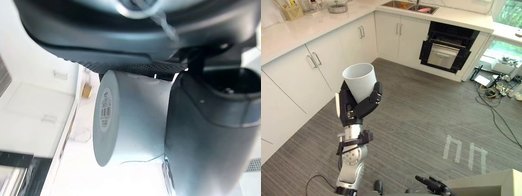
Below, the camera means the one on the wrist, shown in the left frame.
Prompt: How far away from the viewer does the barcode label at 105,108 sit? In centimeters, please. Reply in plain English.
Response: From the viewpoint of this photo, the barcode label at 105,108 is 8.1 centimeters away.

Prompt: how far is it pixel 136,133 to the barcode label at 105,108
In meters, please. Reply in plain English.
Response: Going straight from pixel 136,133 to the barcode label at 105,108 covers 0.028 meters.

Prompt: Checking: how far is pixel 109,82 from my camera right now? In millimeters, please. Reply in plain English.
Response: Pixel 109,82 lies at roughly 81 millimeters from the camera.

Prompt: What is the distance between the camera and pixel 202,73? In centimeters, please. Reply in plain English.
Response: The camera sees pixel 202,73 at a depth of 5.3 centimeters.

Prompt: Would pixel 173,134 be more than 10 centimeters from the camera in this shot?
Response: Nope.

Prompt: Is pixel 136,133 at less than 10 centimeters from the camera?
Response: Yep.

